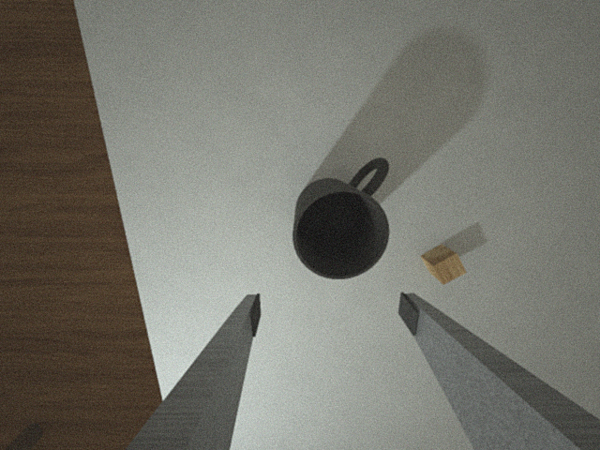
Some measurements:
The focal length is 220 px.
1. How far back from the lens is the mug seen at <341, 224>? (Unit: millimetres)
Depth: 283 millimetres.
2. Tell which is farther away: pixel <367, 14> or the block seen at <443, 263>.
That's the block seen at <443, 263>.
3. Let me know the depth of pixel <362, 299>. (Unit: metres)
Looks like 0.318 metres.
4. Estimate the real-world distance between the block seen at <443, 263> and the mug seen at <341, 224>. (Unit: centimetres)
Straight line: 13.0 centimetres.
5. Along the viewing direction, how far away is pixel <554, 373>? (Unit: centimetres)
Estimated at 35.6 centimetres.
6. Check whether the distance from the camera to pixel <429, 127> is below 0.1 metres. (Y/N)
N
